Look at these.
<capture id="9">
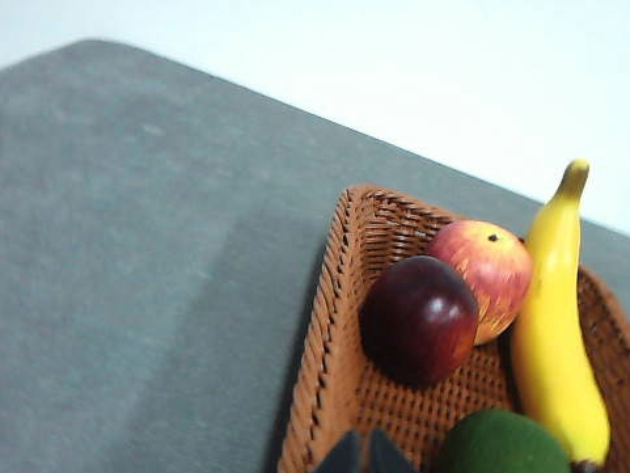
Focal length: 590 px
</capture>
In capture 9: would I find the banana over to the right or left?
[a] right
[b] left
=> [a] right
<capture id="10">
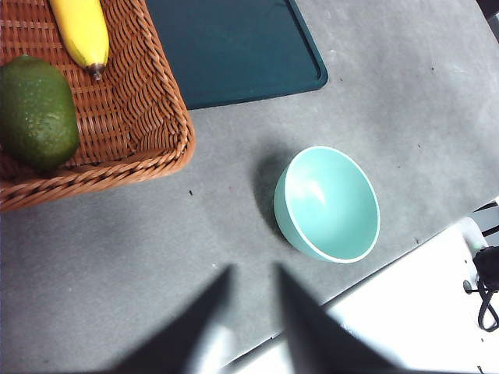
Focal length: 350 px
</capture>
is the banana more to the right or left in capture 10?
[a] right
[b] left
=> [b] left
